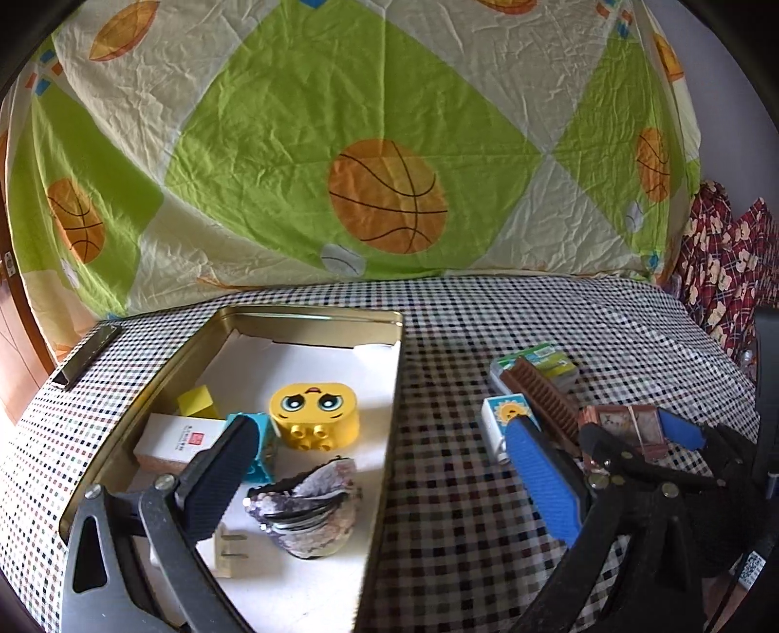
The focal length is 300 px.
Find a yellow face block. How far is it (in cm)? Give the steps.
Position in the image: (317, 416)
Opposite edges: (271, 417), (358, 416)
Size in pixels = sqrt((358 - 271)^2 + (417 - 416)^2) = 87 px
True size ≈ 5.8 cm
Depth = focal length * true size / size in pixels = 300 * 5.8 / 87 = 20.0 cm
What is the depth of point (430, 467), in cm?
18.8
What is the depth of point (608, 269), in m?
0.438
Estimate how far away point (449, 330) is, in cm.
33.1
